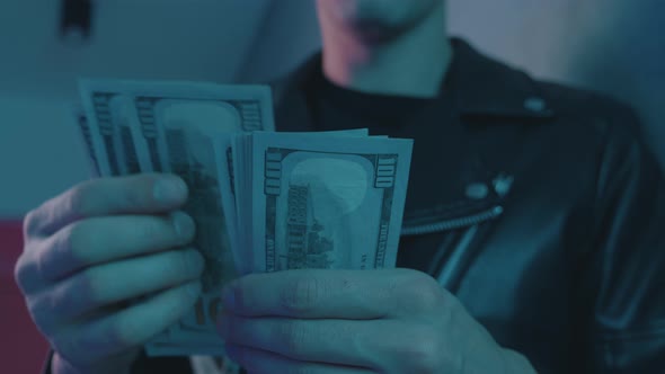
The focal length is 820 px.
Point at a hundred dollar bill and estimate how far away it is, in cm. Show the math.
Location: (184, 154)
Edges: (163, 82), (218, 353)
Span in the image = sqrt((218 - 163)**2 + (353 - 82)**2) = 277 px
Physical span ~ 13.3 cm
Depth = focal length * physical span / span in the image = 820 * 13.3 / 277 = 39.4 cm
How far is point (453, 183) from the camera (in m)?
0.450
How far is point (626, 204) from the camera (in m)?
0.432
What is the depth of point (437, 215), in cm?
43.9
